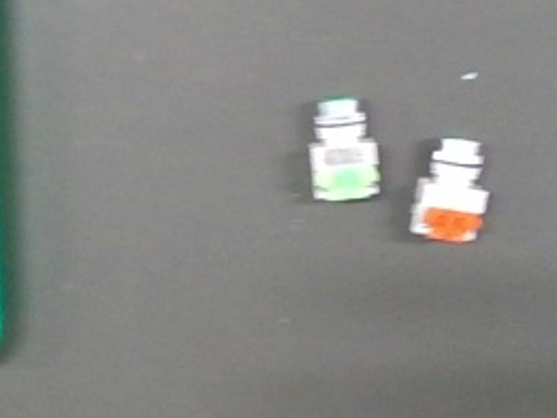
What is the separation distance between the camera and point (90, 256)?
0.55 m

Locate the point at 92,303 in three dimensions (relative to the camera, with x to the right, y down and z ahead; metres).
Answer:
(-0.127, 0.065, 0.556)

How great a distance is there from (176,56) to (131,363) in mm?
210

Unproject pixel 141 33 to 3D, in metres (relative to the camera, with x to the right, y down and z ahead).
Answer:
(-0.086, -0.110, 0.519)

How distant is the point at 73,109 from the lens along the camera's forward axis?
52.8 cm

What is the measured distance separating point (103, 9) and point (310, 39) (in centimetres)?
13.0

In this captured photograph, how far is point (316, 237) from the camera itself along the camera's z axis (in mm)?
549

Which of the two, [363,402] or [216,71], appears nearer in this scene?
[216,71]

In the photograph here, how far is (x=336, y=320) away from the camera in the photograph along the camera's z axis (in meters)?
0.56

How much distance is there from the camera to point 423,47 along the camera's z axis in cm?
52.5

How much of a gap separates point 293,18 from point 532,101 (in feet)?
0.53

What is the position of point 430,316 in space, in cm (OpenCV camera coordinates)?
(10.2, 7.3, 56.2)

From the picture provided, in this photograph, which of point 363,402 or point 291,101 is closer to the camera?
point 291,101

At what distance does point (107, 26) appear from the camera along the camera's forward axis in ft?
1.70

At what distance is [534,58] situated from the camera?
0.53 meters

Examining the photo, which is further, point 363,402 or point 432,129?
point 363,402

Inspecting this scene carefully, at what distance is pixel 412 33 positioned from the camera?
0.52m

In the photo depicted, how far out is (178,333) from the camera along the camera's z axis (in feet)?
1.84

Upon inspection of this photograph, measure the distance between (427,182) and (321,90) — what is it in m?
0.09

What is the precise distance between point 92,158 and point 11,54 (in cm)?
8.3

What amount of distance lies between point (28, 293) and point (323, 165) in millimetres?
217
